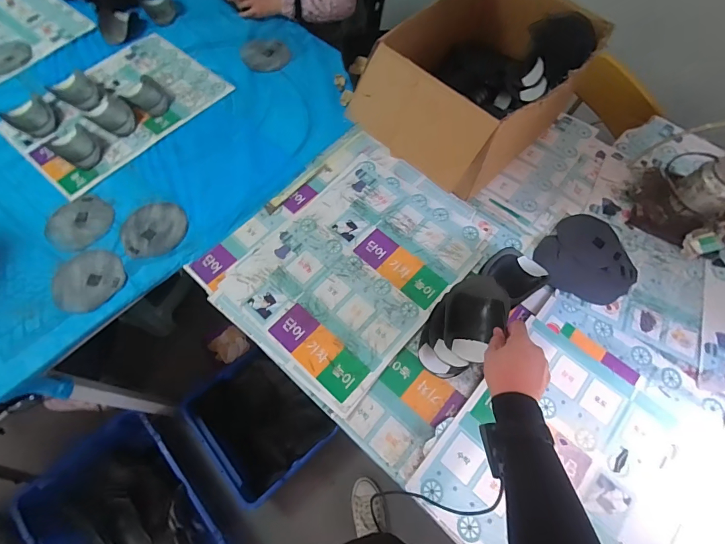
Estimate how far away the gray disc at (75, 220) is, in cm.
88.5
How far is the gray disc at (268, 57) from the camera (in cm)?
117.6
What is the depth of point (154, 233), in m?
0.87
